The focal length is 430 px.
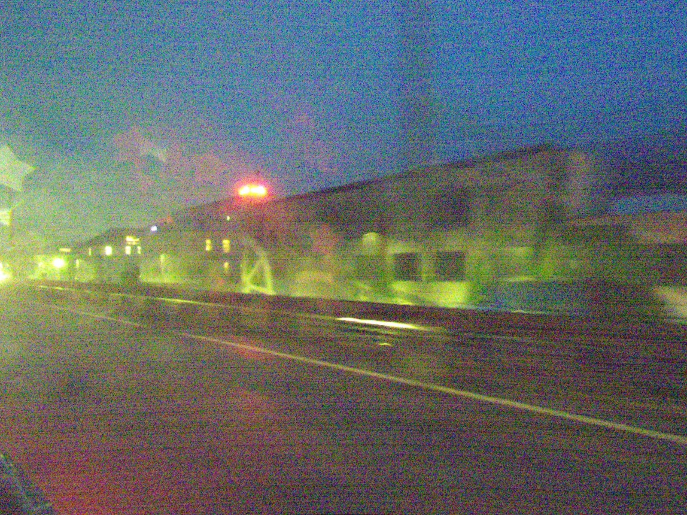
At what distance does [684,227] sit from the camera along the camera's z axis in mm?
25276

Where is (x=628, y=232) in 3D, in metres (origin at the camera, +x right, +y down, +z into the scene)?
(18.27, -1.55, 27.25)

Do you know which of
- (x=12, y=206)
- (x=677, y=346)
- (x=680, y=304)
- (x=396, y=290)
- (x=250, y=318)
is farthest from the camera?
(x=12, y=206)

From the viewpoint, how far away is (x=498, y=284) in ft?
99.3

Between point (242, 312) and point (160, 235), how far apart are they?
239ft

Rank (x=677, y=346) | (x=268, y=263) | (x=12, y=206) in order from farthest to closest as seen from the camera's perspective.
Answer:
1. (x=268, y=263)
2. (x=12, y=206)
3. (x=677, y=346)

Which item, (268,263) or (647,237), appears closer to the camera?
(647,237)

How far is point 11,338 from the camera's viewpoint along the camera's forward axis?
28.6 feet

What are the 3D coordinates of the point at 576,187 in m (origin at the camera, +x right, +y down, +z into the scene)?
(16.54, -4.85, 30.28)

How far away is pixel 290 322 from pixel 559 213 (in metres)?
20.4

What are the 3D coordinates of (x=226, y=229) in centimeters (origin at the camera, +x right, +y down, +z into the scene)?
(-2161, -504, 7921)

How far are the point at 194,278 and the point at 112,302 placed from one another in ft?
183

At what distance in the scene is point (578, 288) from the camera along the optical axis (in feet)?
86.8

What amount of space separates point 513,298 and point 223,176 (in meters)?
29.8

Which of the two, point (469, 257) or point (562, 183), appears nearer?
point (562, 183)

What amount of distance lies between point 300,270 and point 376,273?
1215 centimetres

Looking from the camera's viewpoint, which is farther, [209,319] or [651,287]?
[651,287]

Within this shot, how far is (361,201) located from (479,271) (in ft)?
47.7

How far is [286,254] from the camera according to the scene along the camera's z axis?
2104 inches

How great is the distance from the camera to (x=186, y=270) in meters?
72.1

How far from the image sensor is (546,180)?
101 ft

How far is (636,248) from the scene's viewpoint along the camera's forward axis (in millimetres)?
27073

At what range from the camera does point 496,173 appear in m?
33.5
